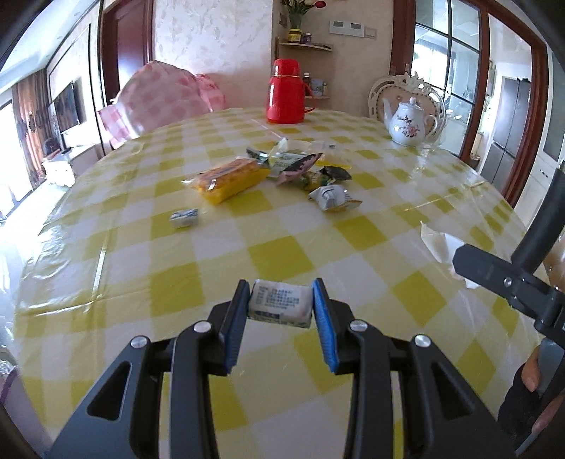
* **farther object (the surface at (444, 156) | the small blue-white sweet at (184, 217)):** surface at (444, 156)
